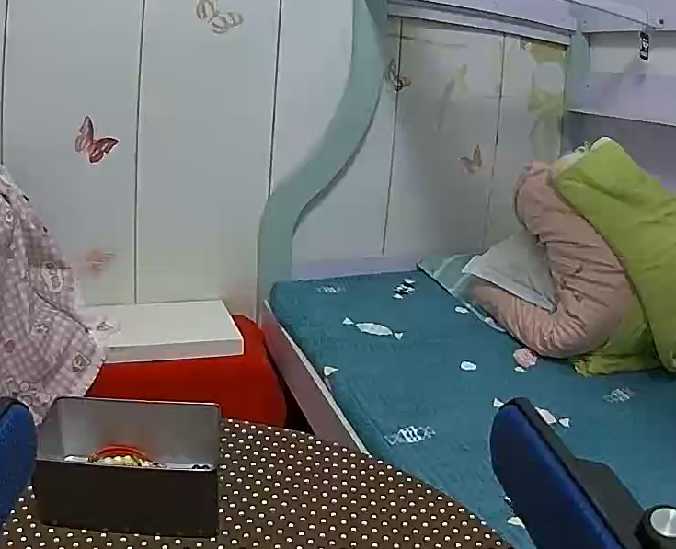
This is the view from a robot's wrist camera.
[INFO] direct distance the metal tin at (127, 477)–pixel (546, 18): 2.01 metres.
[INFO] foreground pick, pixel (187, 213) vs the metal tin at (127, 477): The metal tin at (127, 477).
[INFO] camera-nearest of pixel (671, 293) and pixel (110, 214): Pixel (671, 293).
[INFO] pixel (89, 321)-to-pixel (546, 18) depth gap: 0.38 metres.
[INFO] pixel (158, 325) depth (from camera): 1.51 metres.
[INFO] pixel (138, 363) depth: 1.36 metres.
